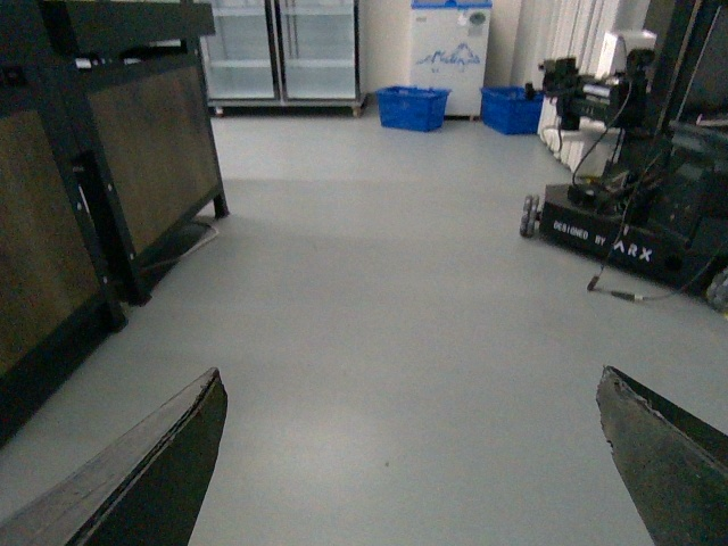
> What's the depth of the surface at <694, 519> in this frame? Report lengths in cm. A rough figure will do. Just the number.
7
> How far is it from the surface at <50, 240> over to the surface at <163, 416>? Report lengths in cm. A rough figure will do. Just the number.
103
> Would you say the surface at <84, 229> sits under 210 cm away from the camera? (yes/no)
yes
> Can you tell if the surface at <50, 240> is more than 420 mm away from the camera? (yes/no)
yes
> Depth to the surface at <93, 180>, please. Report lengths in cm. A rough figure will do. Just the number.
101
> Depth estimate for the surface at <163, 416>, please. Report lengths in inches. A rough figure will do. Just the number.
3
